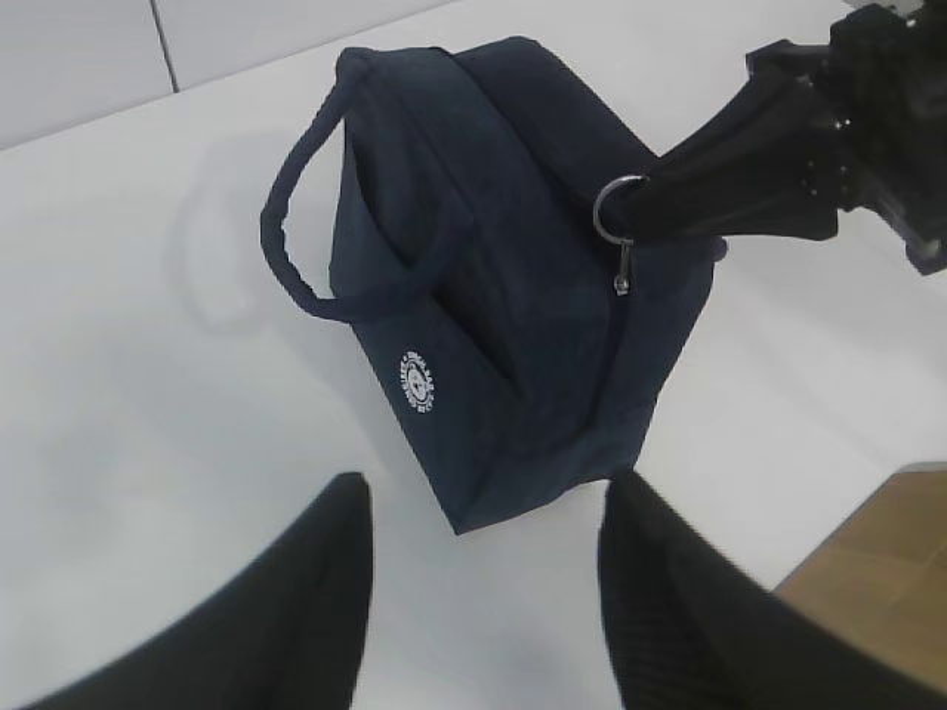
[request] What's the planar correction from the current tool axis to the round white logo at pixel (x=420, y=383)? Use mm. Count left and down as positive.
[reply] (32, 92)
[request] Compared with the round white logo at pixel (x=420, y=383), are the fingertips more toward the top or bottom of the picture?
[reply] bottom
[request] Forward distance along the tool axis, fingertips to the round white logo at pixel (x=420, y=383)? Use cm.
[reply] 25.0
